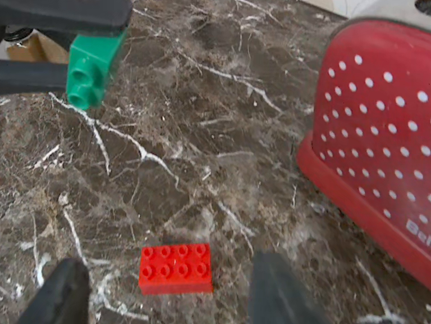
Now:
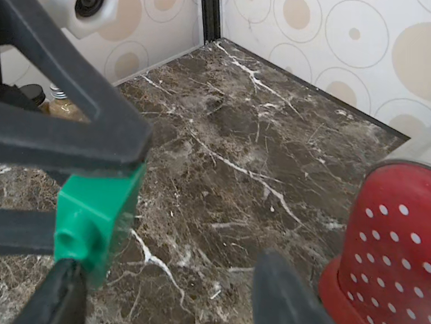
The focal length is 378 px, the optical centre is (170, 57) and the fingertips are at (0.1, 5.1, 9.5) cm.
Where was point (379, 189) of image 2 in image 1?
[339, 48]
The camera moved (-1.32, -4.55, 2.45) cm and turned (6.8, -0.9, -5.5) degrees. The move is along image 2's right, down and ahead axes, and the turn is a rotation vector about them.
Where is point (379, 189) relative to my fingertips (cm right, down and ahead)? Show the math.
Same point in image 1: (339, 48)
Lens distortion: small, but non-square pixels can throw off triangulation
Estimated depth ~ 26.5 cm
Right of the camera ~ 14.7 cm
Down from the camera ~ 8.6 cm
From the fingertips = (right, down, depth) - fingertips = (14.7, 8.6, 26.5) - (0.1, 5.1, 9.5) = (14.6, 3.5, 17.0) cm
Between the fingers? no
